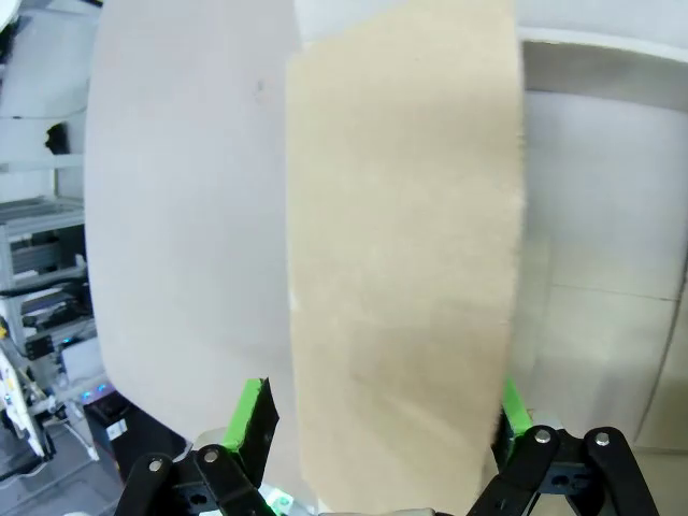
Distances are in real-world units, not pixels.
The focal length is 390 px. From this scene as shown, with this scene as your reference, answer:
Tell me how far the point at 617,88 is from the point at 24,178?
3226 mm

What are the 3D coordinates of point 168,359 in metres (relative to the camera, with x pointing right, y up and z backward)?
(-0.214, -0.116, -0.432)

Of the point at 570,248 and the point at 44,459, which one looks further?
the point at 44,459

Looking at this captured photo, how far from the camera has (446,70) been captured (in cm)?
10.0

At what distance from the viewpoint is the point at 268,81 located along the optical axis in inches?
11.50

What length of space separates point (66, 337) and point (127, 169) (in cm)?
149.7

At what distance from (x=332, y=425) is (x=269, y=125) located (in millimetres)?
232

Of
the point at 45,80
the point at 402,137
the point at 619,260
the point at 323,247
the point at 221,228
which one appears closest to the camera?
the point at 402,137

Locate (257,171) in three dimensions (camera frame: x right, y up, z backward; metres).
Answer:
(-0.072, 0.077, -0.315)

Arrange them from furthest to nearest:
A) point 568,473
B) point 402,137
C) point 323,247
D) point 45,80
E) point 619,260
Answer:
point 45,80, point 619,260, point 323,247, point 402,137, point 568,473

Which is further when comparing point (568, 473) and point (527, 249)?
point (527, 249)

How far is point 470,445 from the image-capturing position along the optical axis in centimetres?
11.4

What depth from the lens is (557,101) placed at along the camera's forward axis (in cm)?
20.4

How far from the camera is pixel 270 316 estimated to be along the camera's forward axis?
34.2 centimetres

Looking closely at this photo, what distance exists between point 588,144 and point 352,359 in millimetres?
192

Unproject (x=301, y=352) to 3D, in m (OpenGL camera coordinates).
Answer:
(-0.022, -0.046, -0.199)

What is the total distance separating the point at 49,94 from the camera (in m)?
1.808

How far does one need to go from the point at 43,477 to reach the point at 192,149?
3.570m

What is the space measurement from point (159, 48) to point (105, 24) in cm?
15.4

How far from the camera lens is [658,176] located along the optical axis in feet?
0.599

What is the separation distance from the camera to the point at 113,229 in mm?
433

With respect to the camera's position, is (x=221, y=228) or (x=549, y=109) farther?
(x=221, y=228)

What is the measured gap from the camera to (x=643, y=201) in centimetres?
19.1
